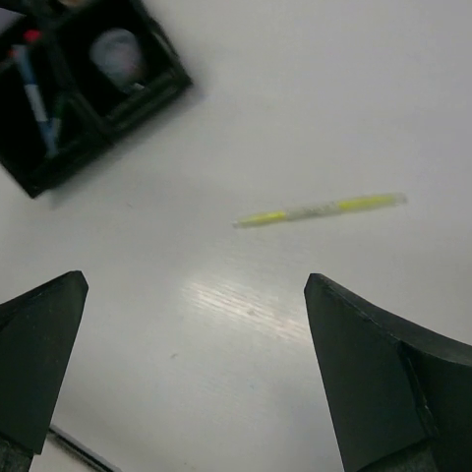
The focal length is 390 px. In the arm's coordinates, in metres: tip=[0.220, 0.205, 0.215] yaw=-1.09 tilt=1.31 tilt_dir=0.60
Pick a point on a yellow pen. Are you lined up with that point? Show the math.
Yellow pen: pixel (369, 202)
Where the gripper would land, going straight down: (302, 346)
Gap right in the picture: about 0.069 m
Gap up in the picture: about 0.116 m
Picture right, in the arm's axes = (cos(yaw), sin(yaw)) = (cos(-1.09), sin(-1.09)) = (0.462, -0.887)
Picture up, in the arm's axes = (-sin(yaw), cos(yaw)) = (0.887, 0.462)
Move = gap right * picture right + gap up * picture up = 0.069 * (0.462, -0.887) + 0.116 * (0.887, 0.462) = (0.135, -0.008) m
Target = tip + move = (0.220, 0.205) + (0.135, -0.008) = (0.355, 0.197) m
Distance to move = sqrt(0.135^2 + (-0.008)^2) = 0.135 m
Lined up (within 0.02 m)? 0.135 >= 0.02, so no
